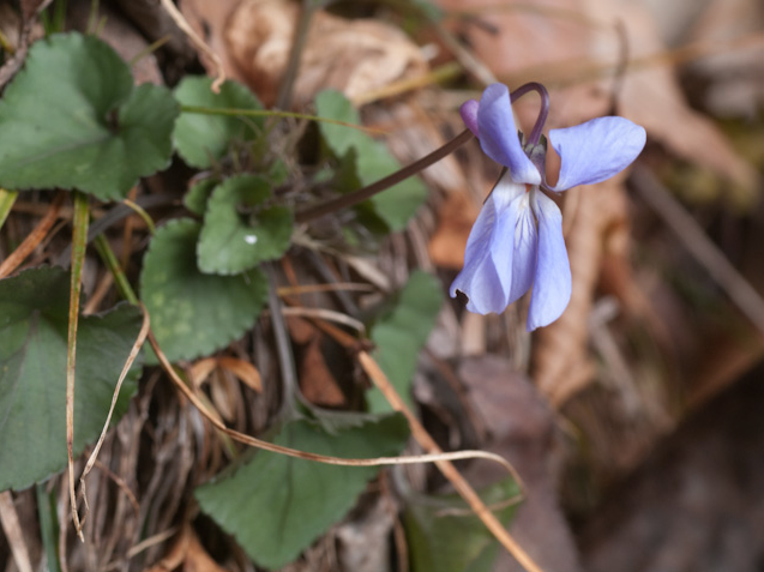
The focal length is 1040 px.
[INFO] distance the dead grass blade at x=311, y=455 to the curved flower stem at x=384, y=181: 0.025 metres
